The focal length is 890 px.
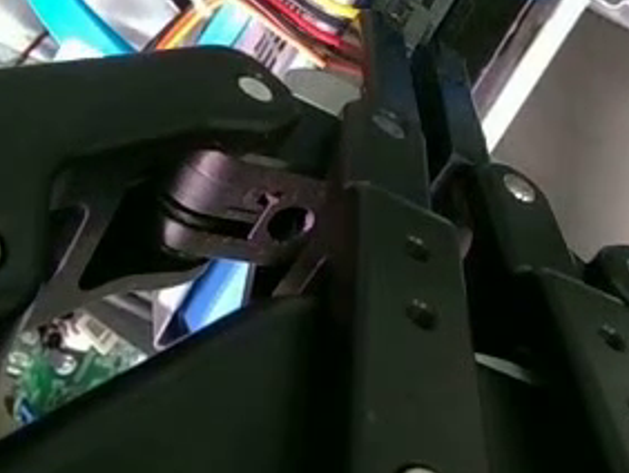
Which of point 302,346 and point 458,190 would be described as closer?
point 302,346

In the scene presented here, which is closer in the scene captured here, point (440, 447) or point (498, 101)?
point (440, 447)

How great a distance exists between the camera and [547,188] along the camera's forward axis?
259mm

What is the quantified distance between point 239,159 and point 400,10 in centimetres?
6.7

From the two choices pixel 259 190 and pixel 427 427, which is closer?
pixel 427 427

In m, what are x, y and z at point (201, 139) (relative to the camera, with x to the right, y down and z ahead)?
(-0.013, -0.012, 0.105)

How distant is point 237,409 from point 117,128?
0.034 m

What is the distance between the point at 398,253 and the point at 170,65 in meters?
0.038

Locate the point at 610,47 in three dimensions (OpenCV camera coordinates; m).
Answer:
(0.086, -0.055, 0.251)

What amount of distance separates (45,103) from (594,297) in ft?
0.211

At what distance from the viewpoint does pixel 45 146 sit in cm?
8.6

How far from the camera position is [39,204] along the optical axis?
0.261ft

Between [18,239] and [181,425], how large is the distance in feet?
0.067

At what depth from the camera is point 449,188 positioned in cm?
13.1

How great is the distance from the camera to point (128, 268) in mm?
114

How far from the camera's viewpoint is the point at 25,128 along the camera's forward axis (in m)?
0.087

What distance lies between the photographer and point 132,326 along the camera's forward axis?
255mm

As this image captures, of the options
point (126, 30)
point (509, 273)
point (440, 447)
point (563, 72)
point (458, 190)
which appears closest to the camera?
point (440, 447)

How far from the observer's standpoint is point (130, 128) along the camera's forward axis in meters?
0.095

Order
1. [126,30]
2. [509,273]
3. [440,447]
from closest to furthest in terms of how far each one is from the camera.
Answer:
1. [440,447]
2. [509,273]
3. [126,30]

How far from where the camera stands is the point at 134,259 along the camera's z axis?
11.4cm

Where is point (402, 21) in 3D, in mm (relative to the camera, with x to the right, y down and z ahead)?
(17, -41, 163)

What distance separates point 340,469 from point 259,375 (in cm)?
1.6
